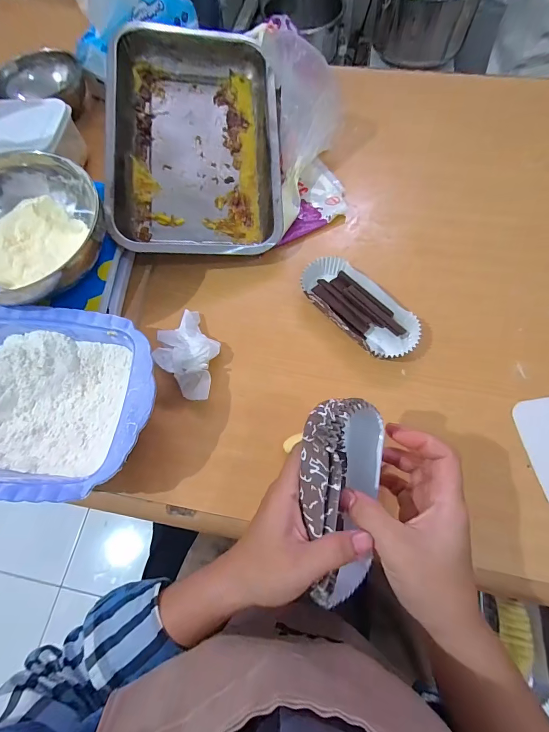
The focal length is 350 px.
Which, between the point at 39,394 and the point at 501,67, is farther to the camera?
the point at 501,67

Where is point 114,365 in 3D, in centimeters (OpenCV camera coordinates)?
(-17.0, -0.1, 36.9)

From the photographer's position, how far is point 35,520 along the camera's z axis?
1195mm

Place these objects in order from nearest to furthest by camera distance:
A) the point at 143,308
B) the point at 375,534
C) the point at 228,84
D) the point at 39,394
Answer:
the point at 375,534 → the point at 39,394 → the point at 143,308 → the point at 228,84

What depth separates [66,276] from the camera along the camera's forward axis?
342mm

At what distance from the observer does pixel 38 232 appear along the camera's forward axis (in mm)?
391

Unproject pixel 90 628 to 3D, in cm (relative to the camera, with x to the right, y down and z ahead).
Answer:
(-14.9, 21.1, 28.0)

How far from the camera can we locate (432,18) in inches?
49.02

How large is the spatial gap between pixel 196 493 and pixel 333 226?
1.201 ft

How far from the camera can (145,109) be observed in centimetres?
45.5

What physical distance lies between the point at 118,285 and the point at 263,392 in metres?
0.215

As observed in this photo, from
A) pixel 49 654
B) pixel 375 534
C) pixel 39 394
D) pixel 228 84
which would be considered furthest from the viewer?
pixel 228 84

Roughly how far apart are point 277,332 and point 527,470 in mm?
292

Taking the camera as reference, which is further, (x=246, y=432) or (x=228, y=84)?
(x=228, y=84)

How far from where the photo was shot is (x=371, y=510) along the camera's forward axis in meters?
0.234

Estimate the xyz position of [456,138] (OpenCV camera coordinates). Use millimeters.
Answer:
(279, -350, 533)

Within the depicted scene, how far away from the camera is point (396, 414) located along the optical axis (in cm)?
36.7

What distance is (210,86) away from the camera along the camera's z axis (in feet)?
1.562

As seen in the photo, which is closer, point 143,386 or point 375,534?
point 375,534

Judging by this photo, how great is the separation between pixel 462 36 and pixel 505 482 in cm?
165.8

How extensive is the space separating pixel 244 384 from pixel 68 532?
4.084ft

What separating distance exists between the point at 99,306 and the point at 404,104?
0.523 meters

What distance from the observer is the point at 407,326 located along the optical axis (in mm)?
387
